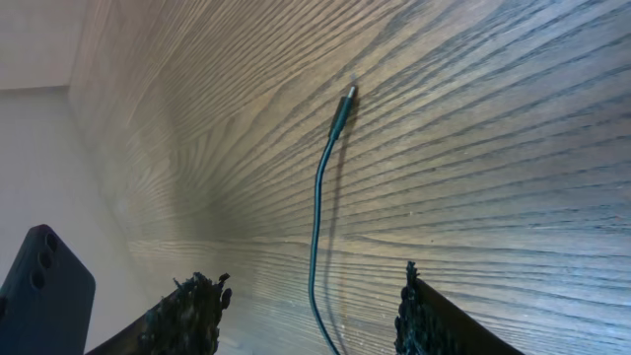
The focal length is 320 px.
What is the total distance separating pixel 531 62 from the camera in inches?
5.15

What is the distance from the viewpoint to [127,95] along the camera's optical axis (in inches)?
18.23

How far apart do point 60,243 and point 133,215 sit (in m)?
0.448

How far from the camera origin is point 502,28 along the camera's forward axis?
0.134 meters

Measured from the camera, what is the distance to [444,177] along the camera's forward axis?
17.1 centimetres

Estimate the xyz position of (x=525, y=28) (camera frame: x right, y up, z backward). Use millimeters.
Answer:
(86, 60, -129)

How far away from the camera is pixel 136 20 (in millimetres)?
371

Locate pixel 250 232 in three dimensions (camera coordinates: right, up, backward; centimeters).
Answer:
(-6.4, -5.8, -33.3)

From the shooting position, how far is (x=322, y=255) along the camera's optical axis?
26.4 centimetres

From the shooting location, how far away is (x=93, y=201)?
777mm

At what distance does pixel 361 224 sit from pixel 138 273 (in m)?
0.768

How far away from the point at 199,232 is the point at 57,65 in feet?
1.586

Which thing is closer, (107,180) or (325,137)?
(325,137)

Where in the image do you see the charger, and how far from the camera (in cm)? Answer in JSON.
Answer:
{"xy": [318, 208], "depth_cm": 23.7}

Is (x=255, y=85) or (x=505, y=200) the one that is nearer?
(x=505, y=200)

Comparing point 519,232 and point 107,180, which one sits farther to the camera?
point 107,180

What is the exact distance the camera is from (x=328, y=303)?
27.7cm

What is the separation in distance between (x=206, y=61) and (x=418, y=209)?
9.11 inches
